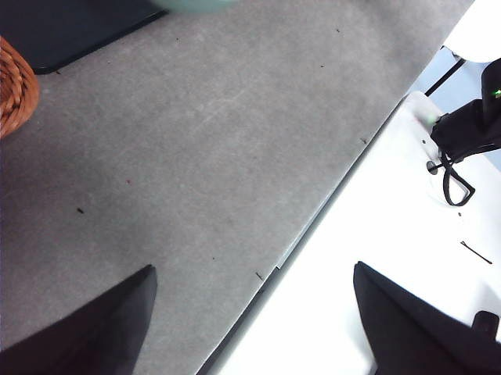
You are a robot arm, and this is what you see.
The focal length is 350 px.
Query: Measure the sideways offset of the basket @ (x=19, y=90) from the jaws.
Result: Left 149 millimeters.
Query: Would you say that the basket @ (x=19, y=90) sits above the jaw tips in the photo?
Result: Yes.
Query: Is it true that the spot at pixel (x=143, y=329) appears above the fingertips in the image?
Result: No.
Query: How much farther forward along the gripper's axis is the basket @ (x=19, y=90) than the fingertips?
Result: 126 millimeters.
